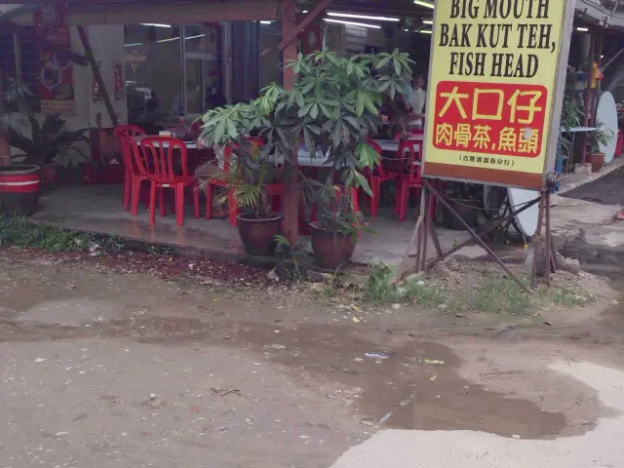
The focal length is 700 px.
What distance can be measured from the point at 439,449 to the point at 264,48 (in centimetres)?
1195

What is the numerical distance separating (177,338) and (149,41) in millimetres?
8275

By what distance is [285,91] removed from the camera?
6156 mm

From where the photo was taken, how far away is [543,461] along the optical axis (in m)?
3.54

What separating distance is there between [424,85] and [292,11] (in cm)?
602

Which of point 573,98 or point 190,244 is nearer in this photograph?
point 190,244

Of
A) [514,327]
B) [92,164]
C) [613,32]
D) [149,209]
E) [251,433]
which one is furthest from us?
[613,32]

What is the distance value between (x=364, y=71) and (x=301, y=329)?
7.46 feet

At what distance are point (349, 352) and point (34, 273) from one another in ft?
11.8

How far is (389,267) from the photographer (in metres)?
6.39

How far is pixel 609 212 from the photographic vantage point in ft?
33.2

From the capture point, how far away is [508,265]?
22.6ft

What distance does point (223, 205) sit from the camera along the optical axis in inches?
336

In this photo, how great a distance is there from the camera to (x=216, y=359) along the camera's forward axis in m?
4.89

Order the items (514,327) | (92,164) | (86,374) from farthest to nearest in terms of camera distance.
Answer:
(92,164)
(514,327)
(86,374)

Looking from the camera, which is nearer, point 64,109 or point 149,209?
point 149,209

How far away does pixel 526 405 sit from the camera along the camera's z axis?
4.20 meters

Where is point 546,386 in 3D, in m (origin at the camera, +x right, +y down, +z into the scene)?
(1.50, 0.97, 4.46)

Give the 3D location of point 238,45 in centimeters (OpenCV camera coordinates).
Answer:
(-144, -369, 1367)

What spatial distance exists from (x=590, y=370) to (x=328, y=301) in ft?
7.43

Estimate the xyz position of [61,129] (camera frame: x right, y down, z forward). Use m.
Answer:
(-3.86, -1.62, 10.80)

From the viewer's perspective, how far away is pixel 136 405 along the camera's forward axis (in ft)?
13.6

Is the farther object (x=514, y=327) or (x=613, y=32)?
(x=613, y=32)
